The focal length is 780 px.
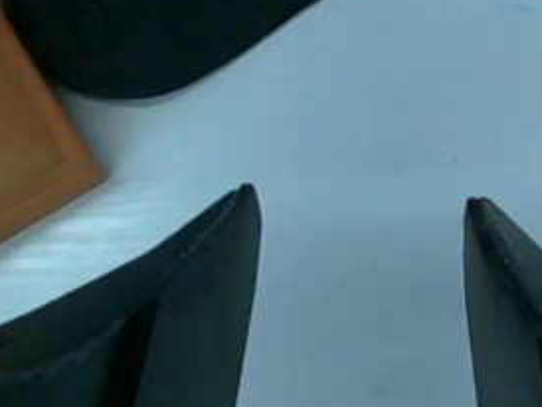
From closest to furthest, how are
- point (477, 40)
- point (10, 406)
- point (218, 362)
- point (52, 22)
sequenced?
point (10, 406) → point (218, 362) → point (52, 22) → point (477, 40)

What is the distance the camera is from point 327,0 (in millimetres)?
337

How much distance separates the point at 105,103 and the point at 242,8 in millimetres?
68

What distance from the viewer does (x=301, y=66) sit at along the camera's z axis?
1.096ft

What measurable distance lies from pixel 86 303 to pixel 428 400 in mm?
262

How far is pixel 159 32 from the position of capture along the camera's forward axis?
0.320 m

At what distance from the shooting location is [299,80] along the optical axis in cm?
33.3

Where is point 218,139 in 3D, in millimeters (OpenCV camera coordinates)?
(-21, -27, 329)

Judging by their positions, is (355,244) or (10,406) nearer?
(10,406)

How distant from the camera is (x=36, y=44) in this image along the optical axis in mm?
313

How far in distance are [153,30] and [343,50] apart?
0.265ft

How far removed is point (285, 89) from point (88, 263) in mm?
106

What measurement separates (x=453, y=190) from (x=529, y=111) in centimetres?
5.3

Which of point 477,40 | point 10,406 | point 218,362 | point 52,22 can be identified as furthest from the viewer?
point 477,40

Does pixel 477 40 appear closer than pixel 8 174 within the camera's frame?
No

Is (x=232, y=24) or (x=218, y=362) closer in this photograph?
(x=218, y=362)

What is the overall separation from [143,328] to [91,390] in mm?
16

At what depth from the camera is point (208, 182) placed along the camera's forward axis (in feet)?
1.074

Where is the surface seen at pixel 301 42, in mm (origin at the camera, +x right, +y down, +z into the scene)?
(13, -70, 334)

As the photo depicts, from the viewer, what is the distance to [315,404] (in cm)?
32.7

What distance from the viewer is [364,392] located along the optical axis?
12.96 inches

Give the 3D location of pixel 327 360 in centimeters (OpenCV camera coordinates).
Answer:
(2.4, 6.4, 32.8)

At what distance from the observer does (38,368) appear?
7.1cm
